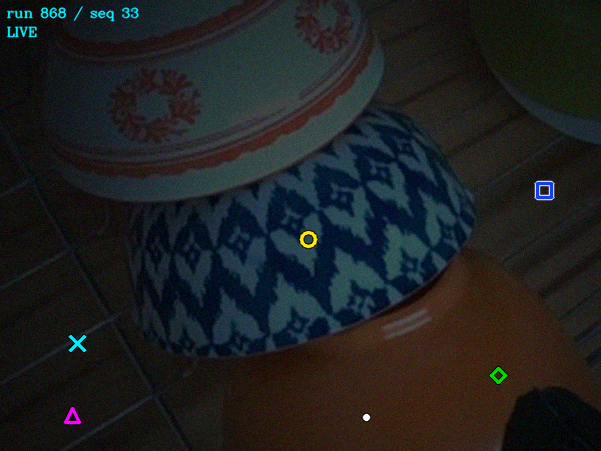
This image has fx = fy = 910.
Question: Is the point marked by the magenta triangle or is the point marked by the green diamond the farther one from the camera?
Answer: point marked by the magenta triangle

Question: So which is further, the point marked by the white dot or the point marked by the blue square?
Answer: point marked by the blue square

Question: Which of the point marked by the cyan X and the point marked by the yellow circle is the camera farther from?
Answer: point marked by the cyan X

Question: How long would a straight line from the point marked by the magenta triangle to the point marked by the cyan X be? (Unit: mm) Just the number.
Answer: 26

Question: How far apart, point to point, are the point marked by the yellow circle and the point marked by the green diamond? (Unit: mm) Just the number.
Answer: 61

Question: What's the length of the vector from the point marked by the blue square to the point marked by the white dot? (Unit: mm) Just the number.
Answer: 213

